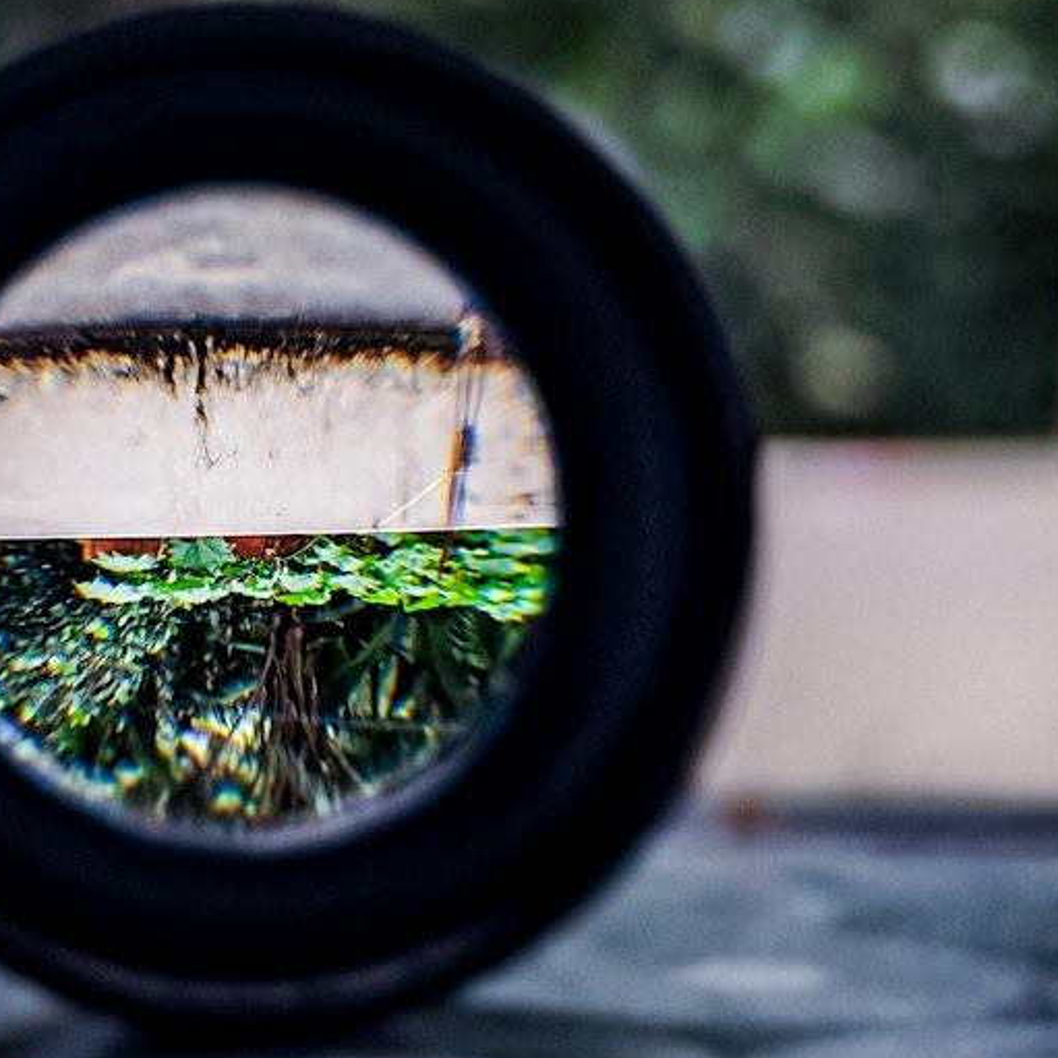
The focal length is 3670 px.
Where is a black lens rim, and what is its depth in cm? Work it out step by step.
Position in the image: (572, 659)
Edges: (183, 13), (332, 1015)
Size in pixels = sqrt((332 - 183)**2 + (1015 - 13)**2) = 1013 px
True size ~ 3.8 cm
Depth = focal length * true size / size in pixels = 3670 * 3.8 / 1013 = 13.8 cm
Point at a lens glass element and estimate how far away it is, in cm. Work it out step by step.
Position in the image: (232, 512)
Edges: (56, 789), (404, 237)
Size in pixels = sqrt((404 - 56)**2 + (789 - 237)**2) = 653 px
True size ~ 2.4 cm
Depth = focal length * true size / size in pixels = 3670 * 2.4 / 653 = 13.5 cm
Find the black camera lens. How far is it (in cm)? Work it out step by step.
Position in the image: (245, 518)
Edges: (170, 13), (328, 1023)
Size in pixels = sqrt((328 - 170)**2 + (1023 - 13)**2) = 1022 px
True size ~ 3.8 cm
Depth = focal length * true size / size in pixels = 3670 * 3.8 / 1022 = 13.6 cm
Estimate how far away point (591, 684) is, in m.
0.137
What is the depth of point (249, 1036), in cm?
13.7
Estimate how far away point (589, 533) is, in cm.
13.7
